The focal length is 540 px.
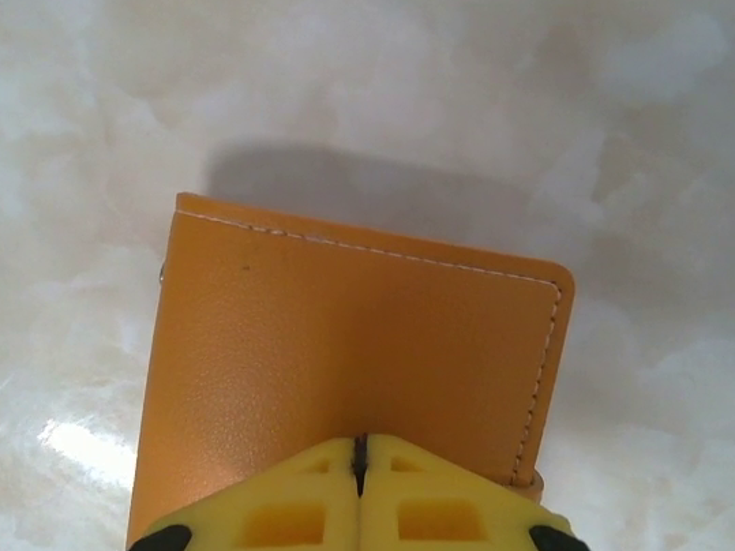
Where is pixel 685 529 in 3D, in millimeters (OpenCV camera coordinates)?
(72, 58, 123)

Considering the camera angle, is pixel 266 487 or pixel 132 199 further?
pixel 132 199

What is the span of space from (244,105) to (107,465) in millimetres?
85

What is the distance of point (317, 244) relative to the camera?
0.091 metres

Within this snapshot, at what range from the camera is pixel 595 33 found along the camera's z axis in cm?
10.6

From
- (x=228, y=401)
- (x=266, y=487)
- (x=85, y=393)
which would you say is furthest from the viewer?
(x=85, y=393)

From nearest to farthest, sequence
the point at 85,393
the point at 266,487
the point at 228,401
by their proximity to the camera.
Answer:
the point at 266,487 < the point at 228,401 < the point at 85,393

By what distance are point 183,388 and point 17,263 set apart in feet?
0.167

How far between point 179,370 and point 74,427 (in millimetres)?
43

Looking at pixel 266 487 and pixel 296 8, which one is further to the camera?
pixel 296 8

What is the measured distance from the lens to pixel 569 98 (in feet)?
0.354

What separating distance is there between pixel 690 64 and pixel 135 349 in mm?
130

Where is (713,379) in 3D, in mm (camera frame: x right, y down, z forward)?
(75, 23, 117)

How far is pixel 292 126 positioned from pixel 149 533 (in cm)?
7.7

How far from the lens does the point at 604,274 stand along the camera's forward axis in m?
0.114

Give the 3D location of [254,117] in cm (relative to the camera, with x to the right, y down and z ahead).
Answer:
(-2.3, -3.2, 10.8)

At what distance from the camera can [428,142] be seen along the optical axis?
0.109 meters

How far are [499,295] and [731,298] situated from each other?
60mm

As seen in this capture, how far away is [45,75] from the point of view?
0.349 feet

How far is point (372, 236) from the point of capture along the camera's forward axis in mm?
91

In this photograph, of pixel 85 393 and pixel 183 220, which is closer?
pixel 183 220

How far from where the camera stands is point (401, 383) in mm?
94

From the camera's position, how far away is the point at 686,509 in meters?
0.122
